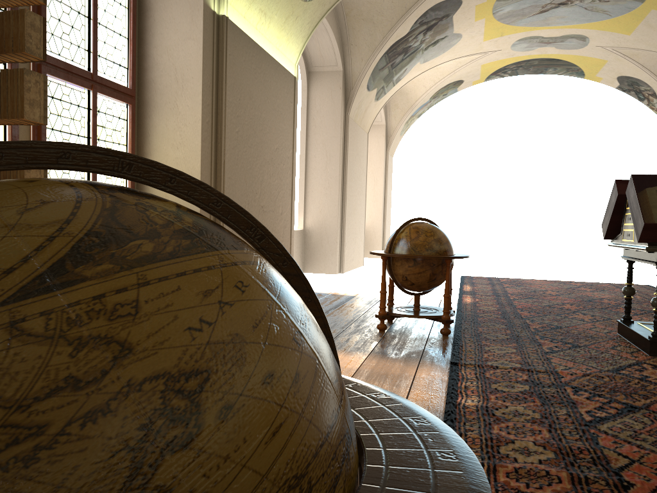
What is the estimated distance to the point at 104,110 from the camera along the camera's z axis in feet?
21.7

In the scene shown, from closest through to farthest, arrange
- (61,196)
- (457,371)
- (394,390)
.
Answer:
(61,196), (394,390), (457,371)

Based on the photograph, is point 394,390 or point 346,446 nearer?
point 346,446

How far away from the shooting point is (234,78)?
25.5 ft

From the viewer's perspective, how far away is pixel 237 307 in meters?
0.68

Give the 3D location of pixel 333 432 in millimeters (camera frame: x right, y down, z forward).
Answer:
(7, 225, 734)

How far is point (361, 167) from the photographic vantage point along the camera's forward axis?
17177 millimetres

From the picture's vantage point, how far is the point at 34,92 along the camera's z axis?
10.0 ft

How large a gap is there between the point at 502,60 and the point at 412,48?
632cm

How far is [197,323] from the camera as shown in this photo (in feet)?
2.05

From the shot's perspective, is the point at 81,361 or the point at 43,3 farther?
the point at 43,3

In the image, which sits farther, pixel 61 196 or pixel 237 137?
pixel 237 137

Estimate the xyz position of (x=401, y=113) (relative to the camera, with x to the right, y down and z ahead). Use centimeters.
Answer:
(283, -555, 2194)

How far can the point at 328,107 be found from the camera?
48.2 feet

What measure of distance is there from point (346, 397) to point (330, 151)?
14.2 meters

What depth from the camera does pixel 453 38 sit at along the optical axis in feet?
55.0

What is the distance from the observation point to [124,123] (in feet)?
23.0

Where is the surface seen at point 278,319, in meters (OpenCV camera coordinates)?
(-0.06, 0.08, 0.73)

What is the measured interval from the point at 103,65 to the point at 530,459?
19.8 ft

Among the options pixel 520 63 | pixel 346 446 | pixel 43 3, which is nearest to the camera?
pixel 346 446

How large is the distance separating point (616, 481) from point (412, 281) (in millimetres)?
4217

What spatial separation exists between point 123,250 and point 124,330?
0.11 meters

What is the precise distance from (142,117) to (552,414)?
5880 mm
